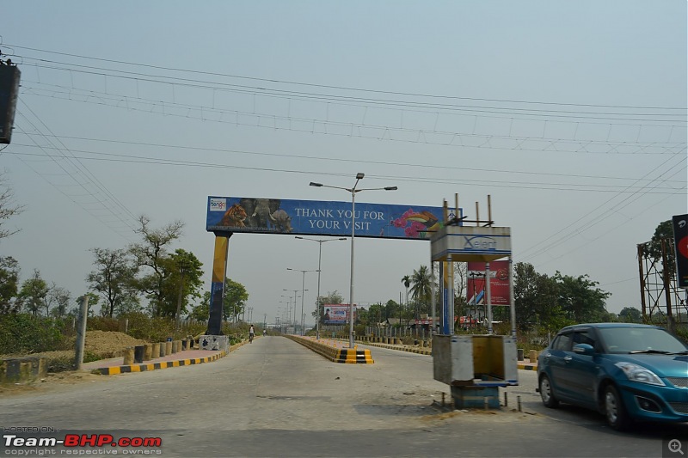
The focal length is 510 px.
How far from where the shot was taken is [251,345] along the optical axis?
52.6 meters

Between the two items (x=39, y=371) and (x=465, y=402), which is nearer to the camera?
(x=465, y=402)

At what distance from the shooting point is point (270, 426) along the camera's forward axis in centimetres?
714

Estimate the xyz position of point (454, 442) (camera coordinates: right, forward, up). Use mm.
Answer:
(1345, 6160, -2607)

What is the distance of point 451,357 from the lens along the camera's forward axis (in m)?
8.30

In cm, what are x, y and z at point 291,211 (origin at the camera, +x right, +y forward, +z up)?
(-346, 3366, 114)

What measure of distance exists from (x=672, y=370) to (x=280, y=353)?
27.8 metres

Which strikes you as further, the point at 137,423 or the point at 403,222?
the point at 403,222

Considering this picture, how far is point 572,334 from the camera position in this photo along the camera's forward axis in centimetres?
865

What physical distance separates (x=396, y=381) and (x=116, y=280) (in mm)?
47624

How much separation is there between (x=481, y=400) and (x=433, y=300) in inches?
82.9

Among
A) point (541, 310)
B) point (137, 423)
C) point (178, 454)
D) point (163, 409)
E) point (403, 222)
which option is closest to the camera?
point (178, 454)

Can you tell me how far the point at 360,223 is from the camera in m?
33.8

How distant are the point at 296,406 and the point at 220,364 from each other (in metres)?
13.7

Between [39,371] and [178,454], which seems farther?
[39,371]

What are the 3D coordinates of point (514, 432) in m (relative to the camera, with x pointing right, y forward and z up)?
(2.30, 6.82, -2.75)

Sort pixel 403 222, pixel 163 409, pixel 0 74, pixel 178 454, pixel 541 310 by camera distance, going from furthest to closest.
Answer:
pixel 541 310
pixel 403 222
pixel 0 74
pixel 163 409
pixel 178 454

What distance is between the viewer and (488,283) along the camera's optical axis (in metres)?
9.66

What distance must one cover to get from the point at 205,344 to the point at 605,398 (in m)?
27.5

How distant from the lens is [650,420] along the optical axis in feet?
20.7

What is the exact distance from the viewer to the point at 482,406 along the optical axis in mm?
8453

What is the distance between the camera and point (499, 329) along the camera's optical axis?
3553 cm

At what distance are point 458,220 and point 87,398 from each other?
26.2ft
